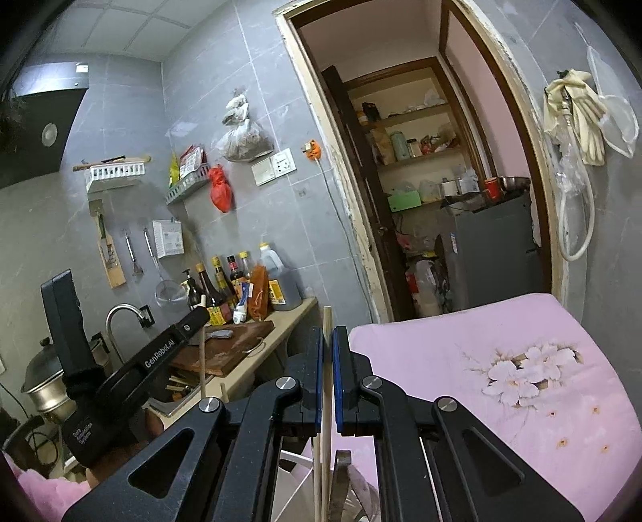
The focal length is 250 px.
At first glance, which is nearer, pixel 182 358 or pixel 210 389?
pixel 210 389

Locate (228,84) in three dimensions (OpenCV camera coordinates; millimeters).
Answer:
(-400, -790, 765)

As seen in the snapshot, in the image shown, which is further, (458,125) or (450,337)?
(458,125)

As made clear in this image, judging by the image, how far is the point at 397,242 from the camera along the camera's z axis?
1.691 m

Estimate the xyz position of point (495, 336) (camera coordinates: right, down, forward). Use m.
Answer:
(0.323, 0.122, 0.366)

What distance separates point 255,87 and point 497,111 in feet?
4.207

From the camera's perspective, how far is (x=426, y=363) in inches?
15.25

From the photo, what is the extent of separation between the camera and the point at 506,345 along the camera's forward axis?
33.1 centimetres

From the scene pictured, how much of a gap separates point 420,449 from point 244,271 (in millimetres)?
1000

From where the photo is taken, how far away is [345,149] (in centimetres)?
77.8

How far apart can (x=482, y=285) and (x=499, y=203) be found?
1.307 feet

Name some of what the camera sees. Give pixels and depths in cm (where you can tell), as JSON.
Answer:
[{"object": "pink flowered cloth", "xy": [502, 381], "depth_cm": 26.9}, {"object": "metal utensil handle", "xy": [341, 482]}, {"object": "white holder", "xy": [297, 477]}]

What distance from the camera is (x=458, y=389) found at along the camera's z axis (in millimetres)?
301

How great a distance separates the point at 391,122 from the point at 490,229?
133.6 cm

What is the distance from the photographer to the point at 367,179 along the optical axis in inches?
59.05

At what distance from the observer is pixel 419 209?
184.1cm

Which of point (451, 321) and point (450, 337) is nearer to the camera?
point (450, 337)

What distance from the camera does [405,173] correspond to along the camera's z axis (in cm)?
186.5
